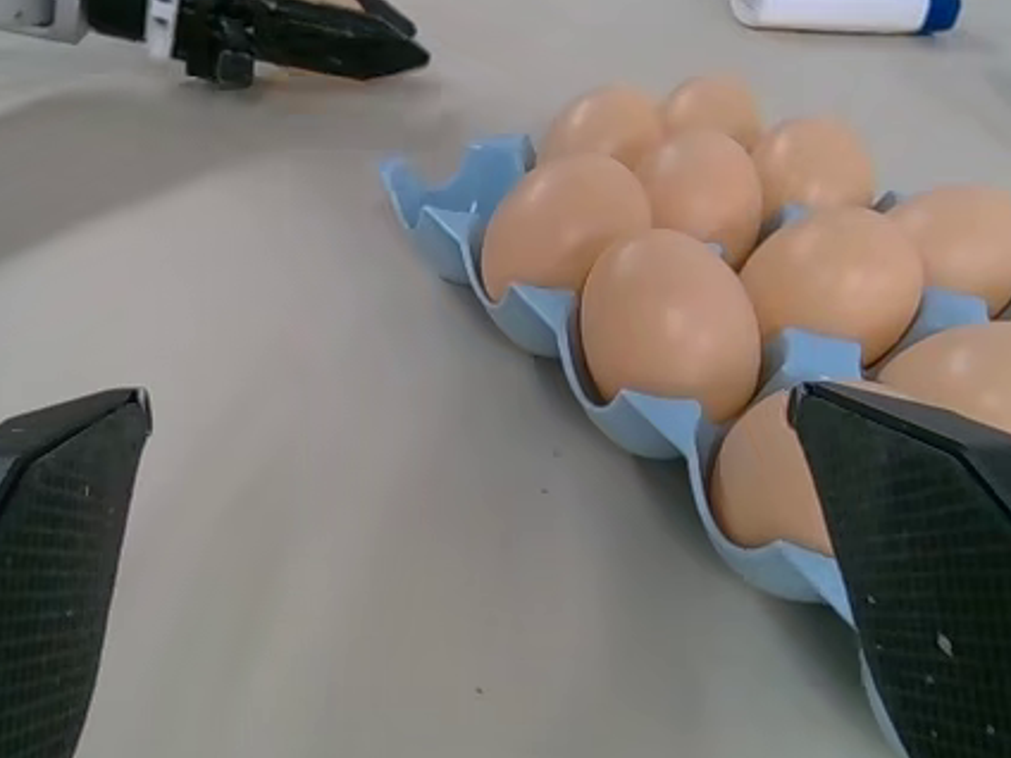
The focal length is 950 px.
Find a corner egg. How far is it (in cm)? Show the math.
Location: (840, 272)
Edges: (753, 256), (919, 299)
Size in pixels = √((919 - 753)² + (299 - 256)²) = 171 px
Actual size ≈ 4.2 cm
Depth = focal length · actual size / size in pixels = 950 · 4.2 / 171 = 23.3 cm
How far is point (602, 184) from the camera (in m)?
0.262
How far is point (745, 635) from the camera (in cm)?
19.8
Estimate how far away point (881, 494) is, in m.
0.087
